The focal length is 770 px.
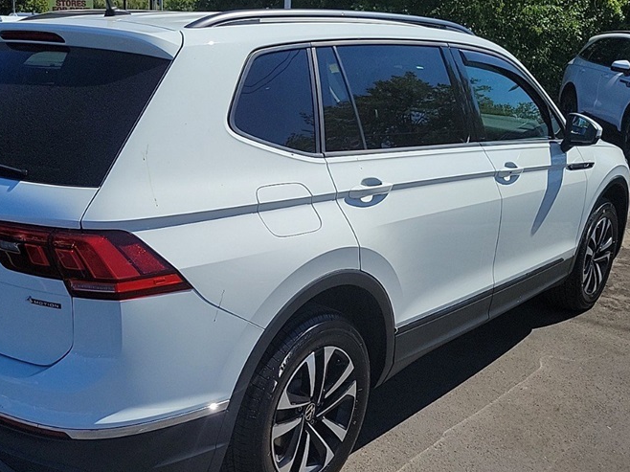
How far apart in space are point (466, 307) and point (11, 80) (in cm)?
229

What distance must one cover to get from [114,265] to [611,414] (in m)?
2.82

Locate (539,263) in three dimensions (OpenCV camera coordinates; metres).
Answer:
(1.24, 0.15, 4.38)

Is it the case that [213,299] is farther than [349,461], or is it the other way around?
[349,461]

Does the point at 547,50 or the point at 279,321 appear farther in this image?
the point at 547,50

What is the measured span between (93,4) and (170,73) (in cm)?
6611

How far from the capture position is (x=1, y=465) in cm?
229

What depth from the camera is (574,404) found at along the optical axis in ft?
13.1

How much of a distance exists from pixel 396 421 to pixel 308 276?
135 centimetres

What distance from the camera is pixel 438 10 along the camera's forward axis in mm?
13912

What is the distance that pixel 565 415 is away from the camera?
12.7 feet

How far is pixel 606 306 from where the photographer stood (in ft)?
17.9

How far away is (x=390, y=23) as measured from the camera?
3562mm

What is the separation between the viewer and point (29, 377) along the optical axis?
2218mm

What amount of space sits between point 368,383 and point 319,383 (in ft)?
1.10

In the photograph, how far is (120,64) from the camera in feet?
8.09

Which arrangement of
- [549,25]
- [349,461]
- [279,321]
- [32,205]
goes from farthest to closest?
[549,25], [349,461], [279,321], [32,205]

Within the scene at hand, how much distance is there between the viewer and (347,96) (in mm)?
3130

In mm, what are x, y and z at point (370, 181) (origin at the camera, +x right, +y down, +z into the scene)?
(211, -212, 3016)

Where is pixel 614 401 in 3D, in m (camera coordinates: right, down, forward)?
(1.52, 0.85, 4.06)

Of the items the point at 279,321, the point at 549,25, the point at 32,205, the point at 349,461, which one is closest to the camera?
the point at 32,205

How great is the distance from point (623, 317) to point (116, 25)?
401 cm

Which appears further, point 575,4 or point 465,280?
point 575,4
